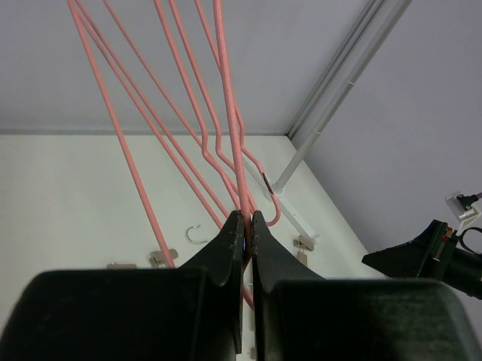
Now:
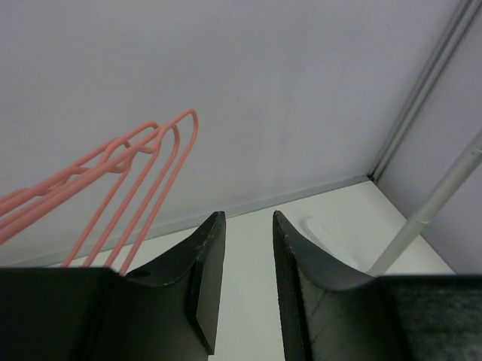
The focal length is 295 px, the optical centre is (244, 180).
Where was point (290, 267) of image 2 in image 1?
on the gripper
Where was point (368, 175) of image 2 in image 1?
[285, 133]
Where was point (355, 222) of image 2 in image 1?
[272, 158]
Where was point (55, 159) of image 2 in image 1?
[63, 35]
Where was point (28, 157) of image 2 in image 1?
[42, 25]
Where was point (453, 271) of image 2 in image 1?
[330, 198]
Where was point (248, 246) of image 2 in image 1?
[194, 156]
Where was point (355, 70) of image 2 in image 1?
[290, 41]
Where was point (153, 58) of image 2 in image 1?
out of view
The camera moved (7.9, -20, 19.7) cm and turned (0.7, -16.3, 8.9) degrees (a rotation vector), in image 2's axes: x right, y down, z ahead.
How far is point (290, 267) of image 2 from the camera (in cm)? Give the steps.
Match in image 1: it moves with the camera, so can't triangulate
Depth ≈ 7.9 cm
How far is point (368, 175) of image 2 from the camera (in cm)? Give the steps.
Match in image 1: (285, 133)
Lens distortion: small
Without the rotation = (285, 133) rotated by (-0.7, 16.3, -8.9) degrees = (368, 120)
Shift in y = 120 − 175 = -55 px
Pixels from centre = 120 − 180 = -60 px
Depth = (focal length × move down − pixels from centre × move ahead) ÷ shift = (295 × (-20) − (-60) × 19.7) ÷ (-55) = (-5900 − (-1182)) ÷ (-55) = -4718 ÷ (-55) = 85.8 cm
